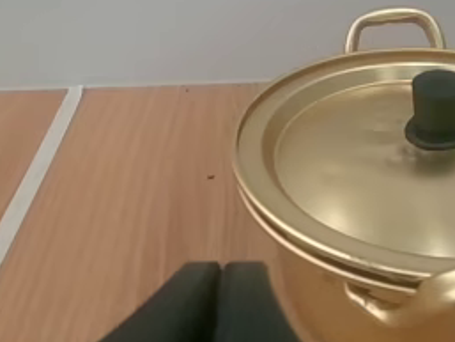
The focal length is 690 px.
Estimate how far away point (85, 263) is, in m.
0.34
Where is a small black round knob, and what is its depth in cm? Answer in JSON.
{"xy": [439, 128], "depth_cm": 27.6}
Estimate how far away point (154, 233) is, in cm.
35.7
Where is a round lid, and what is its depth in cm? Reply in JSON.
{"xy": [404, 163], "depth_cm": 27.0}
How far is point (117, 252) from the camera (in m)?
0.34
